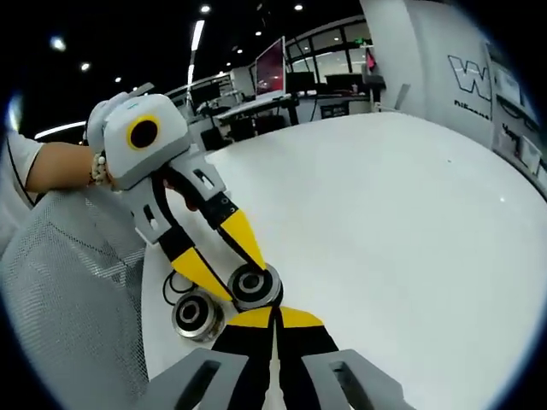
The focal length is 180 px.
By my estimate, pixel x=289, y=237 is seven inches from the camera.
By my estimate, pixel x=377, y=158 is eleven inches from the camera.
By my estimate, pixel x=283, y=140 is seventeen inches from the camera.
By my estimate, pixel x=373, y=114 is twenty-four inches from the camera.
